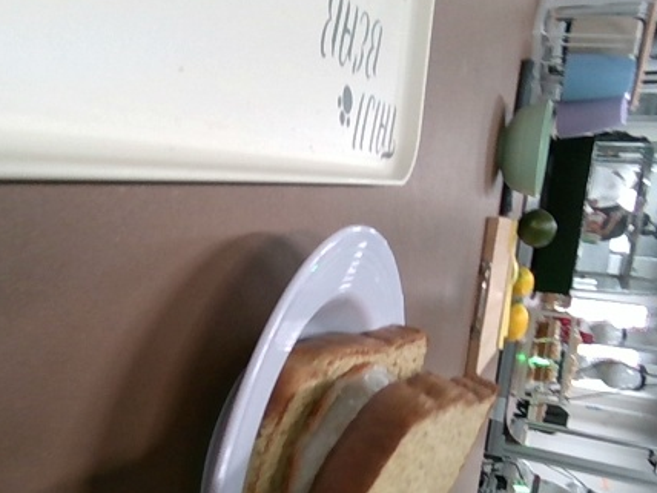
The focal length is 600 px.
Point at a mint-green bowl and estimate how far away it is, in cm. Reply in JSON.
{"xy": [525, 138], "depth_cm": 81.5}
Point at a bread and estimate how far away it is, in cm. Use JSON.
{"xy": [320, 358], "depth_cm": 23.6}
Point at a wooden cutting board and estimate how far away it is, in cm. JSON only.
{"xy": [495, 294], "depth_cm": 93.1}
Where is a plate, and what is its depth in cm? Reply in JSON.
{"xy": [344, 289], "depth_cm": 25.3}
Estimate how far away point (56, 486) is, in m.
0.157
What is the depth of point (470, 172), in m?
0.656
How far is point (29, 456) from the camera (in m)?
0.148
